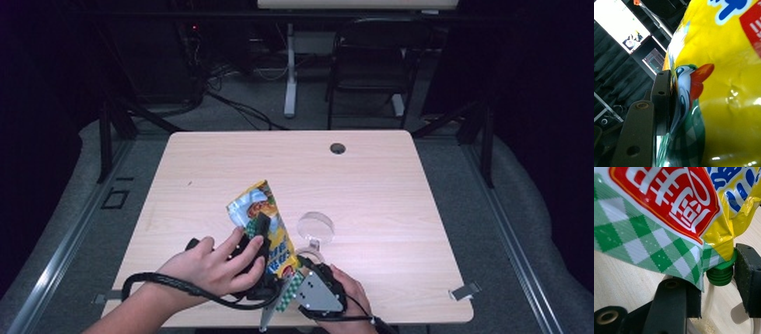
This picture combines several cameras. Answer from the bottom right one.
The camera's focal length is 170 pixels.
Q1. More than 60 centimeters between the camera and the point at (730,293)?
A1. no

Q2. Does the gap between the lens and the green cap at (720,272) exceed 20 centimeters?
A2. no

Q3. quick check: the point at (709,318) or the point at (714,276) closer to cam?
A3. the point at (714,276)

Q4. Is the point at (736,261) or is the point at (685,264) the farther one from the camera?
A4. the point at (736,261)

Q5. Please report the distance between the lens and the point at (658,309).
A5. 5.9 centimeters

Q6. Estimate how far from the lens the point at (728,214) is.
A6. 7.9 centimeters

Q7. If you stretched a string from the point at (728,214) straight to the green cap at (720,272), how long would it be?
A7. 3.0 centimeters

